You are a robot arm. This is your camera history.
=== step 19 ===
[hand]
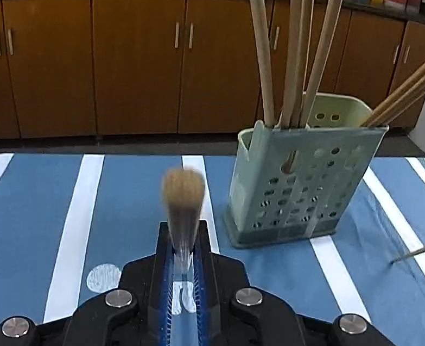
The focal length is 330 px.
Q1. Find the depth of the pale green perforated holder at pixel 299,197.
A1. approximately 30.9 cm

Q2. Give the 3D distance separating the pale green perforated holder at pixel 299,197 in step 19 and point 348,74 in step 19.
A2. approximately 148.5 cm

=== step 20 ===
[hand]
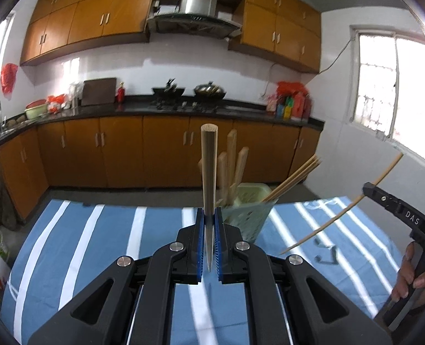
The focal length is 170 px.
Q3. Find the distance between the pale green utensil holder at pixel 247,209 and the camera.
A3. approximately 30.2 cm

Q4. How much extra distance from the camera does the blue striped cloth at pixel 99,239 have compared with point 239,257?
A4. approximately 24.2 cm

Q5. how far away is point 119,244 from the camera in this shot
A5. approximately 32.1 cm

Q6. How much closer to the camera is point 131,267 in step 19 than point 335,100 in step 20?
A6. 133.6 cm

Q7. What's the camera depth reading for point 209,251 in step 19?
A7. approximately 10.2 cm

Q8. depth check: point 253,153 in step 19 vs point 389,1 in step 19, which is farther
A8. point 389,1 in step 19

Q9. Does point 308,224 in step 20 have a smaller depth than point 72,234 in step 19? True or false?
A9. false

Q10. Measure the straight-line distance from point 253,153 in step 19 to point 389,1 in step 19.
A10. approximately 193.6 cm

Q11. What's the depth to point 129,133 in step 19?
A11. approximately 151.7 cm

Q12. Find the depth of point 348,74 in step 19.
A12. approximately 155.8 cm

